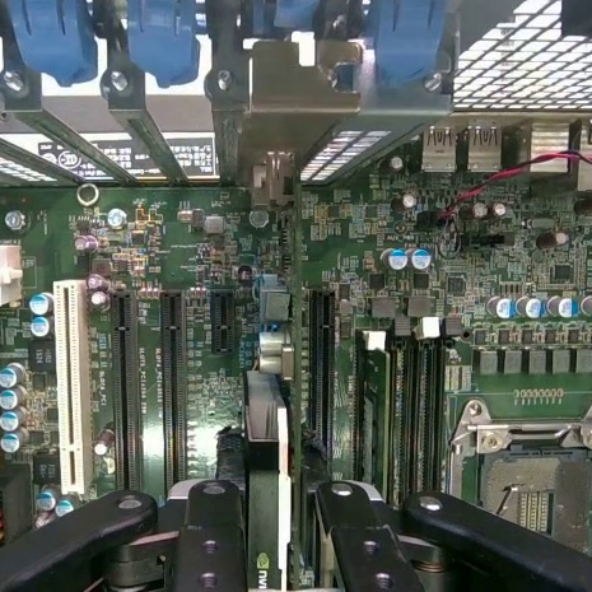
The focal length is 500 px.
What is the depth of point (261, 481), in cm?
12.5
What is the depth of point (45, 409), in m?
0.209
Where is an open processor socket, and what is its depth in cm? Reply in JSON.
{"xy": [527, 471], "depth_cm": 21.5}
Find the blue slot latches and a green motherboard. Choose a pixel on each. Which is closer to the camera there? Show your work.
Blue slot latches: at (50, 31), depth: about 8.2 cm
Green motherboard: at (469, 273), depth: about 21.0 cm
Depths: 8.2 < 21.0
Closer to the camera: blue slot latches
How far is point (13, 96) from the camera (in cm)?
9.6
